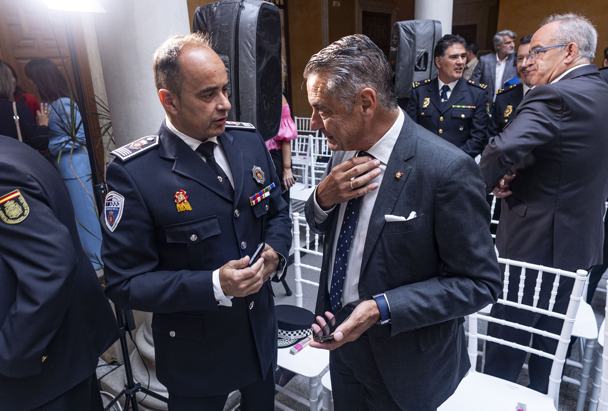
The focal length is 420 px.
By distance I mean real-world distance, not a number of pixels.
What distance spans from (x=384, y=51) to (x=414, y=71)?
222 inches

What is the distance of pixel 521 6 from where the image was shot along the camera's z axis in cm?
768

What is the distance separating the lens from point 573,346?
2670 millimetres

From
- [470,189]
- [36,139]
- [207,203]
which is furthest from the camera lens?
[36,139]

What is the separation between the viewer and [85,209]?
3018 mm

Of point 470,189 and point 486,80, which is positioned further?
point 486,80

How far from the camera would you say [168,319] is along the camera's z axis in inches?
52.7

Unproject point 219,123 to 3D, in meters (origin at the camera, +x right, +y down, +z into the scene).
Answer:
(-0.27, -0.26, 1.33)

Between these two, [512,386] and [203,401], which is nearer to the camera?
[203,401]

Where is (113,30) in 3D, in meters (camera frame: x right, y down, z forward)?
(-0.83, -0.76, 1.83)

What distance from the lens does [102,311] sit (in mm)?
1465

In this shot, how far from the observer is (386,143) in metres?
1.11

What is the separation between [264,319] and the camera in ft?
4.86

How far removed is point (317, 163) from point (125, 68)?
2897 mm

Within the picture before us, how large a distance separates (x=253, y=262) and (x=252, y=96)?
100 cm

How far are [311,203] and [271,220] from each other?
34 centimetres

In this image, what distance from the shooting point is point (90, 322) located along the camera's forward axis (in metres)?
1.42

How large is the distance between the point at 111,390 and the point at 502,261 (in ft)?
7.26

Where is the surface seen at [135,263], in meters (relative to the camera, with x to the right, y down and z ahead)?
(-0.50, 0.17, 1.24)

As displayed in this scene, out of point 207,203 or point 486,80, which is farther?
point 486,80

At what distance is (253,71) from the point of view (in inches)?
76.2

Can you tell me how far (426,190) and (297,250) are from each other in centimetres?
119

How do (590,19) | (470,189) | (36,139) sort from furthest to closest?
(590,19)
(36,139)
(470,189)
